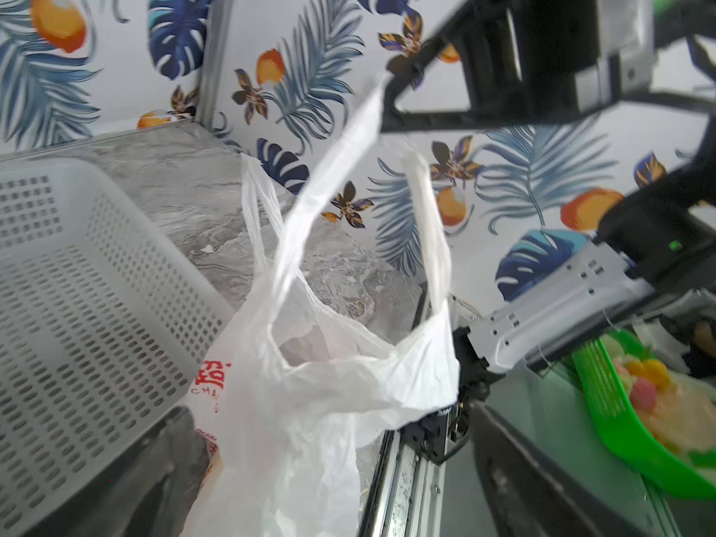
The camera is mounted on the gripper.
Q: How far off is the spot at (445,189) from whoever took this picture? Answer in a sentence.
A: From the viewpoint of this photo, the spot at (445,189) is 0.686 m away.
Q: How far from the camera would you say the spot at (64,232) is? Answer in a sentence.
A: The range from the camera to the spot at (64,232) is 0.386 m.
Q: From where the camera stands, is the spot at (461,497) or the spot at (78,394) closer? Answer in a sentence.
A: Of the two, the spot at (461,497) and the spot at (78,394), the one nearest the camera is the spot at (78,394).
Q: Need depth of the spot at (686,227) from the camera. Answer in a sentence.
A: The spot at (686,227) has a depth from the camera of 0.306 m.
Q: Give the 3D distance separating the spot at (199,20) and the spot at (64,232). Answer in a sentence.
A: The distance separating the spot at (199,20) and the spot at (64,232) is roughly 0.543 m.
